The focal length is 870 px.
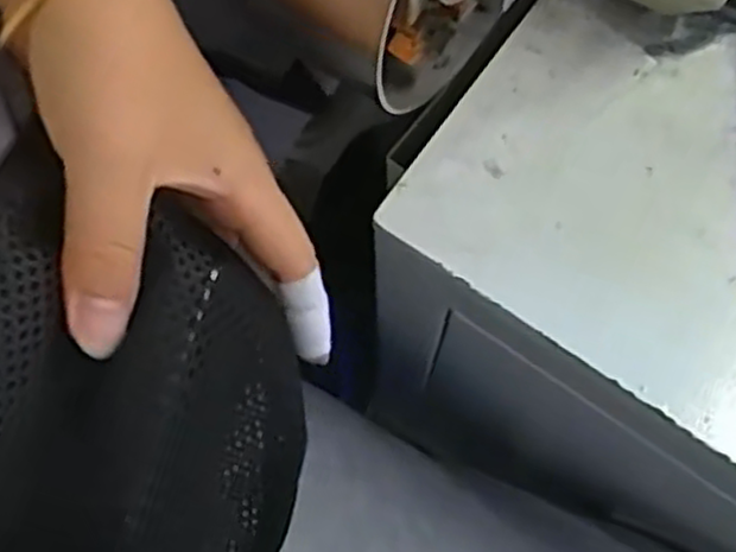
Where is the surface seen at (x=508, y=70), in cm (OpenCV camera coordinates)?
(5.7, -8.3, 35.0)

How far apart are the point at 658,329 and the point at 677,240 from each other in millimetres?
35

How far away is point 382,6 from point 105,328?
129mm

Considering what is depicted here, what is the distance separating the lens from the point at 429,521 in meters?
0.408

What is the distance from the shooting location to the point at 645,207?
33.0 cm

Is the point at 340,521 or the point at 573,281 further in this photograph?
the point at 340,521

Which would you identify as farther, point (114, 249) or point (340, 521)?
point (340, 521)

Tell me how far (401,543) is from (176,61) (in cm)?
24.0

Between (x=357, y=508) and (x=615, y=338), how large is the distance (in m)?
0.150

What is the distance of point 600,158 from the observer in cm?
33.6

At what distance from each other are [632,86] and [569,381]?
0.120 meters

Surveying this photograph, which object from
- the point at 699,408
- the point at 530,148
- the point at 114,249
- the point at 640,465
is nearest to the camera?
the point at 114,249

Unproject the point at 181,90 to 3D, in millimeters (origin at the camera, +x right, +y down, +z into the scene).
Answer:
(-56, -55, 258)

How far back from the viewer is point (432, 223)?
33.3 cm

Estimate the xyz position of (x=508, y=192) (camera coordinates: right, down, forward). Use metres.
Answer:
(0.054, -0.032, 0.335)

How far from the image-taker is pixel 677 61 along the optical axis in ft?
1.144

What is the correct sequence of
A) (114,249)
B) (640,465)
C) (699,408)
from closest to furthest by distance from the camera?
(114,249), (699,408), (640,465)

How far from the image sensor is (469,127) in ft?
1.125

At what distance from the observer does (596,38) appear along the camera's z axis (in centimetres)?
35.4

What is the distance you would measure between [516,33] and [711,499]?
20.9 centimetres

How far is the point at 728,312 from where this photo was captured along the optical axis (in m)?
0.318

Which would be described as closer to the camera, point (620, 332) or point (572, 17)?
point (620, 332)

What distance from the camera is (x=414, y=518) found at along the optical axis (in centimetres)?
40.7
